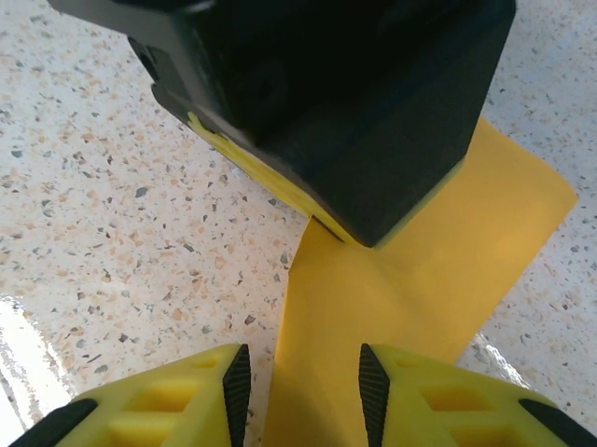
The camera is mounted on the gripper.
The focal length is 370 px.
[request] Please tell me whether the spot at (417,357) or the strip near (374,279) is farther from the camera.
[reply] The strip near (374,279), by depth.
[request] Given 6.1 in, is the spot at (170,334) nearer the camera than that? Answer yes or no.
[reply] Yes
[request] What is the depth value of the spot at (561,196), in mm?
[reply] Maybe 156 mm.
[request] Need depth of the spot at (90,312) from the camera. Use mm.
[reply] Maybe 117 mm.
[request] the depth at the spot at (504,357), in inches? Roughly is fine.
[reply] Looks like 5 in.
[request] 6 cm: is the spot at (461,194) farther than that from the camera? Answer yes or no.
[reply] Yes
